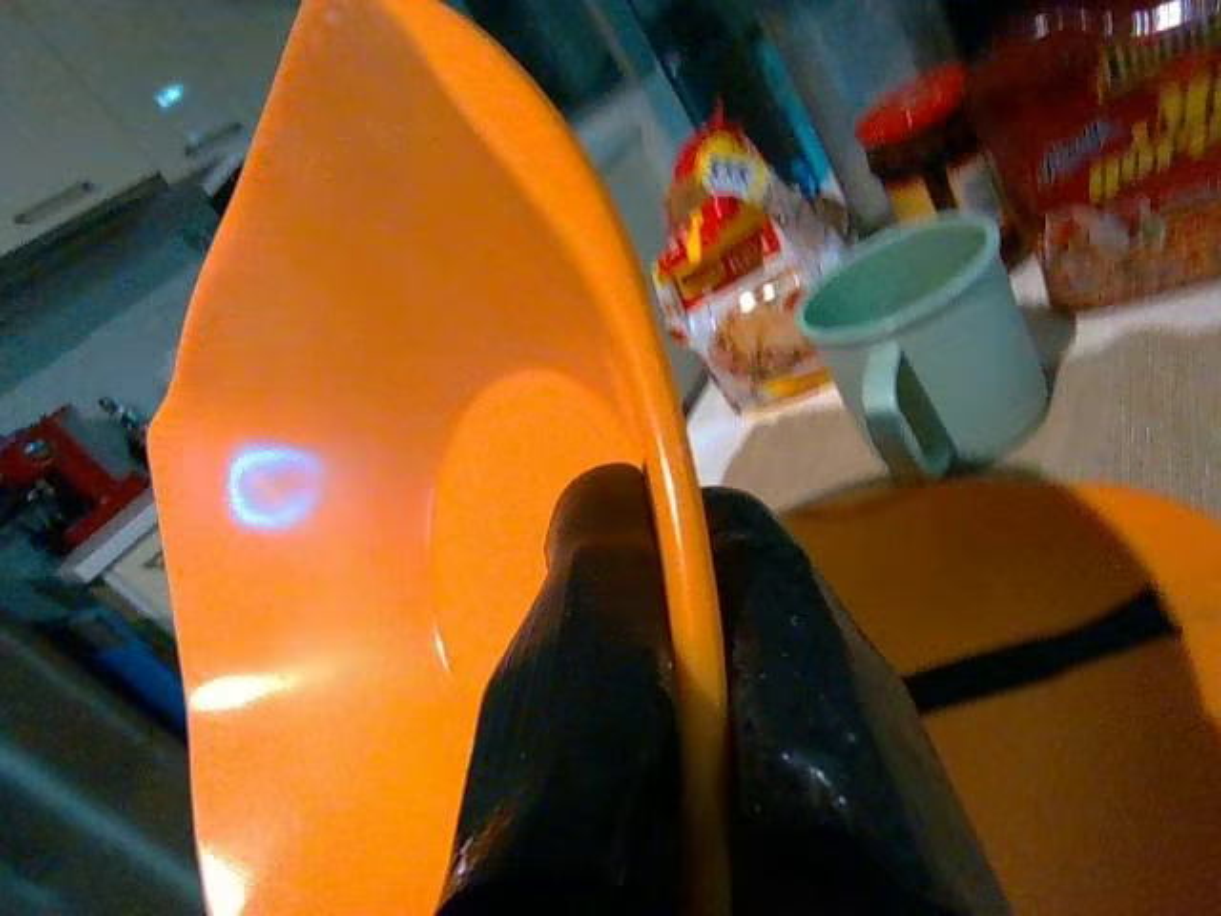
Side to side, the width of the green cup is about 7.3 cm.
